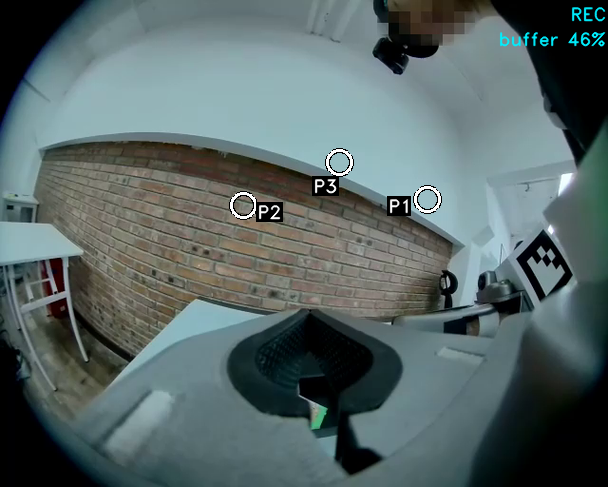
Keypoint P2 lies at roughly 58.8 cm from the camera.
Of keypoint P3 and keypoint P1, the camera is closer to keypoint P3.
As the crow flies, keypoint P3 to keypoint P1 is 61.9 cm.
